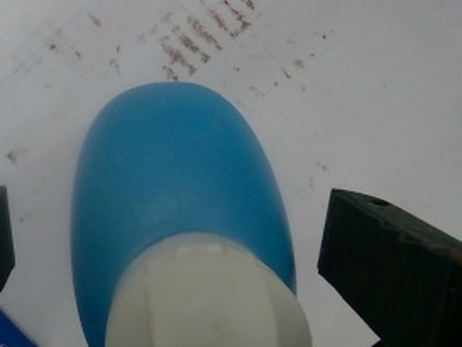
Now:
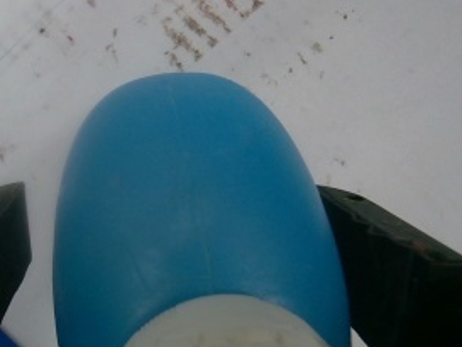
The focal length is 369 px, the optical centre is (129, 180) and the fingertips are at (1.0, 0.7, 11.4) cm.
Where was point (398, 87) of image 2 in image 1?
[373, 99]
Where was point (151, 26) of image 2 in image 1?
[150, 43]
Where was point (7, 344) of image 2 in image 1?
[14, 331]
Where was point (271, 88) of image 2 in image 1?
[259, 100]
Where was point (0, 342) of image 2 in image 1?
[8, 329]
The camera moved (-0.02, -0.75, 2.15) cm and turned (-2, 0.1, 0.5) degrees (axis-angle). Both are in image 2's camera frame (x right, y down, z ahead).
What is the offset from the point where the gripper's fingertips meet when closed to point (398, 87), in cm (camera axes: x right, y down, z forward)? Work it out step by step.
In image 1: (373, 99)
Lens distortion: small
Corrected for the turn = (373, 99) rotated by (2, -0.1, -0.5) degrees = (373, 83)
Shift in x = 373 - 398 = -25 px
Pixels from centre = 373 - 129 = 244 px
Depth = (focal length * move right - pixels from centre * move ahead) / shift = (369 * (-0.02) - 244 * 2.15) / (-25) = (-7.38 - 524.6) / (-25) = -531.98 / (-25) = 21.3 cm
Right of the camera ~ 15.8 cm
Down from the camera ~ -5.4 cm
Offset = (right, down, depth) - fingertips = (15.8, -5.4, 21.3) - (1.0, 0.7, 11.4) = (14.8, -6.1, 9.9) cm
Would closing now pinch that exact spot? no
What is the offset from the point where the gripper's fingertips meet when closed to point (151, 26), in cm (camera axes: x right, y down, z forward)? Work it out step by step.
In image 1: (150, 43)
Lens distortion: small
Corrected for the turn = (150, 43) rotated by (2, -0.1, -0.5) degrees = (148, 28)
Shift in x = 148 - 151 = -3 px, too small to triangulate
Depth ~ 21.0 cm
Right of the camera = (x - centre x) * depth / focal length = (151 - 129) * 21.0 / 369 = 1.3 cm
Down from the camera = (y - centre y) * depth / focal length = (26 - 180) * 21.0 / 369 = -8.8 cm
Offset = (right, down, depth) - fingertips = (1.3, -8.8, 21.0) - (1.0, 0.7, 11.4) = (0.3, -9.5, 9.6) cm
Would closing now pinch that exact spot? no
